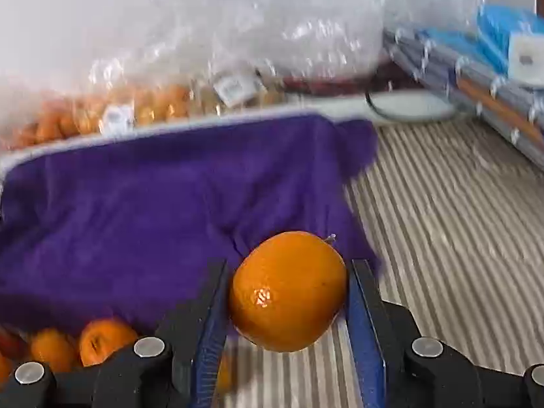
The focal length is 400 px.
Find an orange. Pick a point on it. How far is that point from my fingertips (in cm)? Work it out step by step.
Where the fingertips would meet: pixel (290, 279), depth ≈ 12.9 cm
Orange: pixel (288, 288), depth ≈ 10.2 cm
Forward = object depth − fingertip depth = 10.2 − 12.9 = -2.7 cm
Right of the fingertips ≈ -0.1 cm
Down from the fingertips ≈ -0.5 cm
Total distance = √(forward² + right² + down²) = √((-2.7)² + (-0.1)² + (-0.5)²) = 2.7 cm
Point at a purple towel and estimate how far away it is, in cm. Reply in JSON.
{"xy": [118, 229], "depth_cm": 33.3}
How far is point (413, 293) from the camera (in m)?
0.247
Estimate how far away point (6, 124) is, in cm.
42.3
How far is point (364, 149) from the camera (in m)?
0.361
